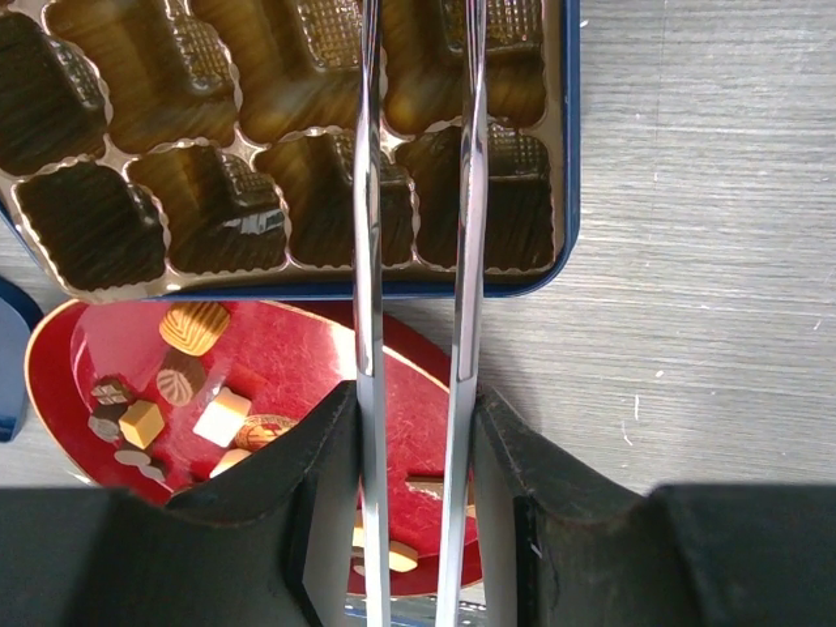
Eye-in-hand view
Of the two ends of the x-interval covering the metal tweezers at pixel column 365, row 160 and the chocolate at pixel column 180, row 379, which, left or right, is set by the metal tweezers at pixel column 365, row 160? Right
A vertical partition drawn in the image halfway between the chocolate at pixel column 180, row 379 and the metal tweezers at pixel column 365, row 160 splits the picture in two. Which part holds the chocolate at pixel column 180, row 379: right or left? Left
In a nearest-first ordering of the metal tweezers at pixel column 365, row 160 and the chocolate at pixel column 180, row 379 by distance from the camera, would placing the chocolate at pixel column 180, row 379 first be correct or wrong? Wrong
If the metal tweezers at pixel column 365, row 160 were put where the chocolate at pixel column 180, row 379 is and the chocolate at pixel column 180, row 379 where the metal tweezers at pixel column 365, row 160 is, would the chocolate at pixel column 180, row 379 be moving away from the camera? No
